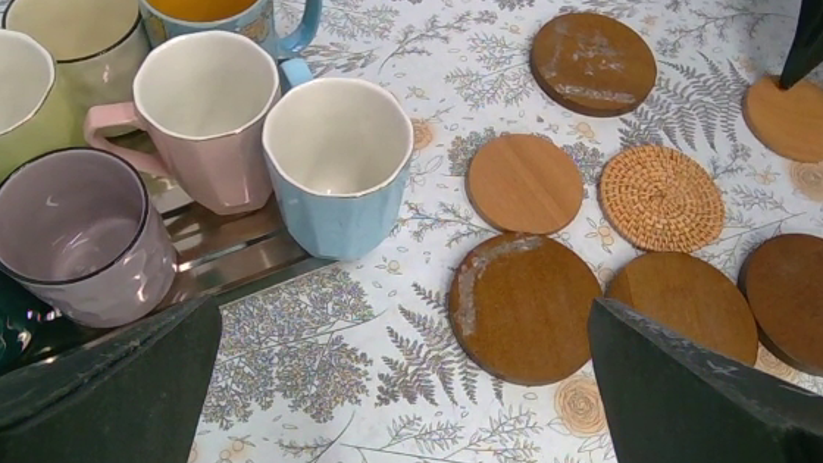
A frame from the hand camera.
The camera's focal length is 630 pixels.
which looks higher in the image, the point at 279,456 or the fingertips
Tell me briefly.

In the image, the fingertips appear higher than the point at 279,456.

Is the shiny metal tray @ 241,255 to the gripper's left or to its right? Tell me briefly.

Looks like left.

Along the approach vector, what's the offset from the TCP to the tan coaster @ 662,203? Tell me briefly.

Approx. 9.9 inches.

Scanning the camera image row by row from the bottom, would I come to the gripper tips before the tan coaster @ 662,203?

Yes.

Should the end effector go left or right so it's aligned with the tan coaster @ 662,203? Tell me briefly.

My answer: right.

